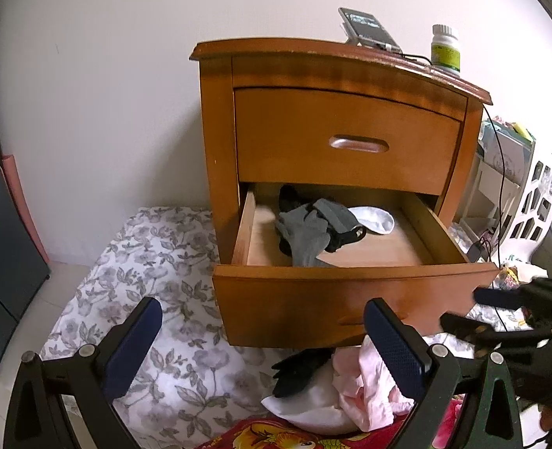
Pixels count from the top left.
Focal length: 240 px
Does the grey garment at x=304, y=236 fall at a range of less than 20 cm from the camera? (yes/no)
no

Tell me if the wooden bedside cabinet at x=341, y=67 is farther away than the pink garment at x=368, y=389. (yes/no)
yes

Which of point x=331, y=65 and point x=393, y=368 is at the greater distance from the camera? Tell me briefly.
Looks like point x=331, y=65.

So is point x=147, y=149 further from the camera than 50 cm, would you say? (yes/no)
yes

distance from the grey garment at x=304, y=236 to the wooden bedside cabinet at x=341, y=67? Tell me briefly.
Around 24.9 cm, point to point.

